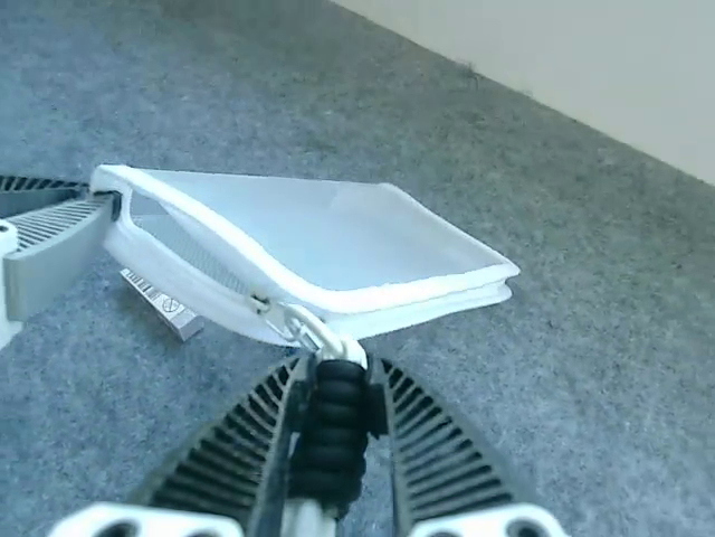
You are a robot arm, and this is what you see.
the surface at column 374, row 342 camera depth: 31.1 cm
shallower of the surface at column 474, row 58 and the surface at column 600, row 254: the surface at column 600, row 254
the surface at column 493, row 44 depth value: 47.3 cm
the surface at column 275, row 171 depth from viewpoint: 39.0 cm
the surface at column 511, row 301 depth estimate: 33.9 cm
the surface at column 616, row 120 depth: 45.1 cm
